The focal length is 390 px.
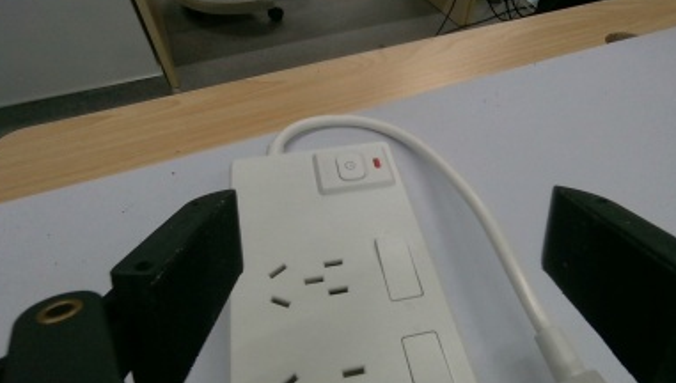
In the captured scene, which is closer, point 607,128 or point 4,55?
point 607,128

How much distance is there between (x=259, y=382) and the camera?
0.446 ft

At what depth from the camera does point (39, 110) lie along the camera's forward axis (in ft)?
4.016

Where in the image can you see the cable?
(472,204)

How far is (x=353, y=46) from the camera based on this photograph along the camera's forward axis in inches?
59.91

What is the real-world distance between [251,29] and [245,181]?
1.612 m

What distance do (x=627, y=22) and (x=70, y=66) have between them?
138.8 centimetres

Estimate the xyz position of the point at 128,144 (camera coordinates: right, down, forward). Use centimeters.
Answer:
(-15.0, -3.4, 28.0)

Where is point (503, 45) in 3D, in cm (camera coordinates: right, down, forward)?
(16.0, -14.2, 36.4)

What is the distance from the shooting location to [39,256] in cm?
19.8

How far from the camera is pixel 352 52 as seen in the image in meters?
1.495

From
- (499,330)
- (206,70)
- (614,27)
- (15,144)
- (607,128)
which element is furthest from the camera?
(206,70)

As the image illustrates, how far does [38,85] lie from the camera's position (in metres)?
1.191

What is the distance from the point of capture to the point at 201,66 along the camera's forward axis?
144.7 cm

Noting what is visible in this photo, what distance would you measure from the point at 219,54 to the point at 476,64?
1.361 meters

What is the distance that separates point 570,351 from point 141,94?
1.415m

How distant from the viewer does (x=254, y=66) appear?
1444mm

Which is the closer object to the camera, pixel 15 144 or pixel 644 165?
pixel 644 165

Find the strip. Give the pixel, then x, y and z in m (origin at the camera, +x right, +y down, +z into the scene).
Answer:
(330, 273), at (-0.003, 0.034, 0.162)
